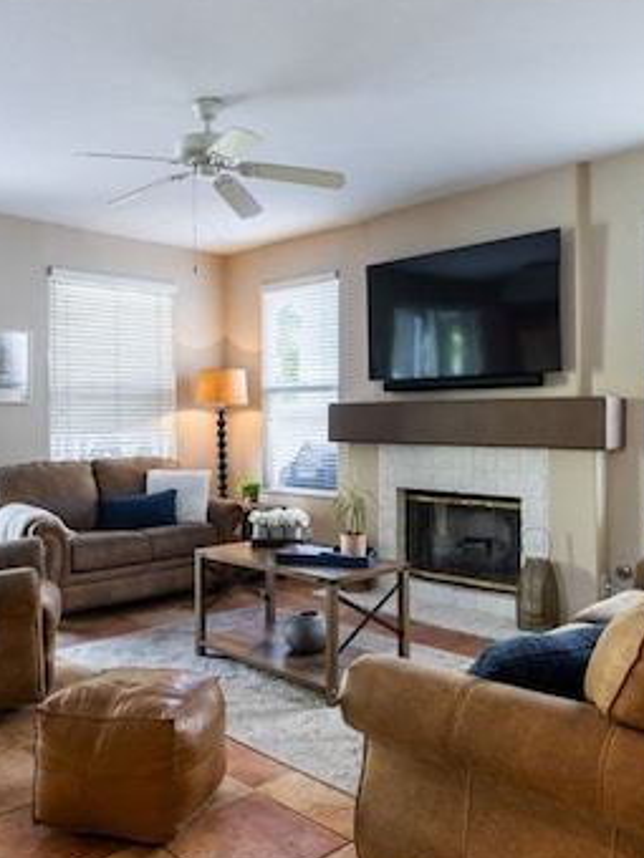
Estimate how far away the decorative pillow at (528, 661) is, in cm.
170.9
